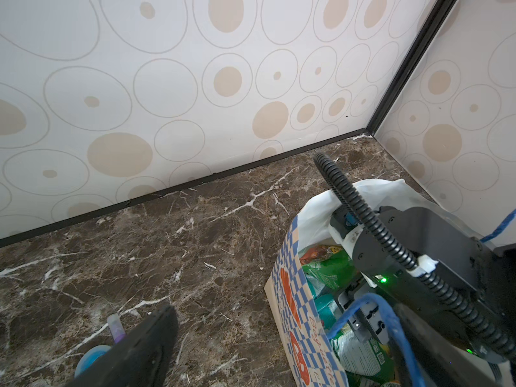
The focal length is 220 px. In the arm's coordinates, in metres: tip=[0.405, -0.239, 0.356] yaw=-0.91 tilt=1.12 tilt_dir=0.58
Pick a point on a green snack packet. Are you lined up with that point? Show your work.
Green snack packet: at (337, 277)
Spot straight below the gripper: (248, 357)
Gap right in the image ~ 0.134 m
Gap up in the image ~ 0.096 m
Image right, in the arm's axes = (cos(yaw), sin(yaw)) = (cos(-0.91), sin(-0.91)) = (0.614, -0.790)
Image up, in the arm's axes = (-sin(yaw), cos(yaw)) = (0.790, 0.614)
Move = gap right * image right + gap up * image up = 0.134 * (0.614, -0.790) + 0.096 * (0.790, 0.614) = (0.158, -0.047) m
New position = tip + move = (0.405, -0.239) + (0.158, -0.047) = (0.563, -0.286) m
Distance to move = sqrt(0.158**2 + (-0.047)**2) = 0.165 m
Lined up (within 0.02 m)? 0.165 >= 0.02, so no
